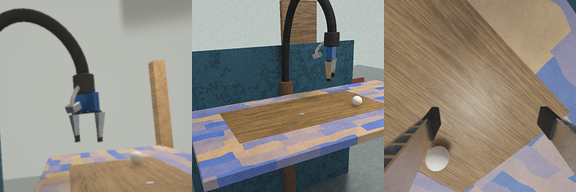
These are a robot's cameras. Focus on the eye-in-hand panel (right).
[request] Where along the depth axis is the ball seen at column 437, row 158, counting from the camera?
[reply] 21.3 centimeters.
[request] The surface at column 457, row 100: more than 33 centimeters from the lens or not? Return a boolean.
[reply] False
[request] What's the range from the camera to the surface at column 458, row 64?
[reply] 18.9 centimeters.
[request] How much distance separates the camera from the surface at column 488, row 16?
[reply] 16.6 centimeters.
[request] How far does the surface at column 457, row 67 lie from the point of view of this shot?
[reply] 19.1 centimeters.
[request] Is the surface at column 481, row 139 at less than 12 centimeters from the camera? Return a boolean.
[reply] False
